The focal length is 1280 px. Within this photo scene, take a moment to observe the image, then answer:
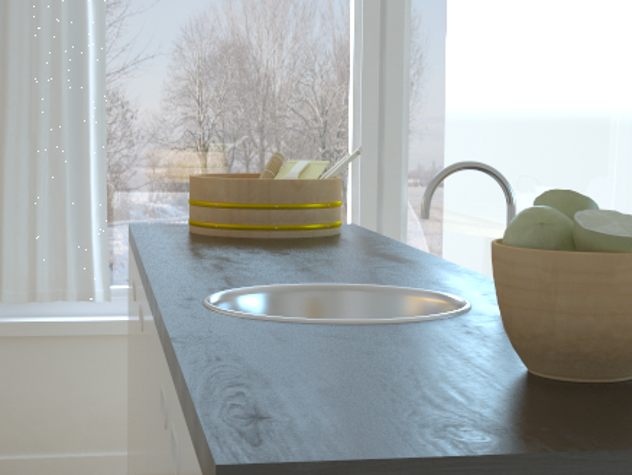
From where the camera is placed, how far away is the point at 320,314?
6.89ft

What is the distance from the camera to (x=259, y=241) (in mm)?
2913

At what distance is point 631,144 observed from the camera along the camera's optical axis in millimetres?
4769

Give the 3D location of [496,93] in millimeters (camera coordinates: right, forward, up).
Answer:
(663, 4662, 527)

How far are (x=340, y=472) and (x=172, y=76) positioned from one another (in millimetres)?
3548

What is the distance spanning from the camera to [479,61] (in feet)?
15.2

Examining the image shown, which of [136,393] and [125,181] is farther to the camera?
[125,181]

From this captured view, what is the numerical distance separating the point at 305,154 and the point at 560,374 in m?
3.25

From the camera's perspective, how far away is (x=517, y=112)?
15.4 ft

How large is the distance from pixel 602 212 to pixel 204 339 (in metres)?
0.52

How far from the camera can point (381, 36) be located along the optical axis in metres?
4.59

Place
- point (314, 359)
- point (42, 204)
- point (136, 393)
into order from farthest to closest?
point (42, 204) > point (136, 393) > point (314, 359)

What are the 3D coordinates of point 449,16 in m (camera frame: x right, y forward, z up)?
(0.48, 4.61, 0.80)

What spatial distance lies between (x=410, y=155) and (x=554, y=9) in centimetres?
76

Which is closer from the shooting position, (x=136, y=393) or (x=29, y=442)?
(x=136, y=393)

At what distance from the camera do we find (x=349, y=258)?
8.40ft

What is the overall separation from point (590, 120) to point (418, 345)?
3.34 metres

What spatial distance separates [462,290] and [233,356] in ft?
2.31

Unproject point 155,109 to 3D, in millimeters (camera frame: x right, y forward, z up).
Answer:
(-557, 4455, 446)

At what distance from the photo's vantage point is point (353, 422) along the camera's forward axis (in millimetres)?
1158

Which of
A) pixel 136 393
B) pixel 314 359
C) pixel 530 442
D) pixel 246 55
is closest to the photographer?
pixel 530 442

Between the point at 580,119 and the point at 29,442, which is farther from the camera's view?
the point at 580,119

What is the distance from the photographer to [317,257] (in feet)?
8.47
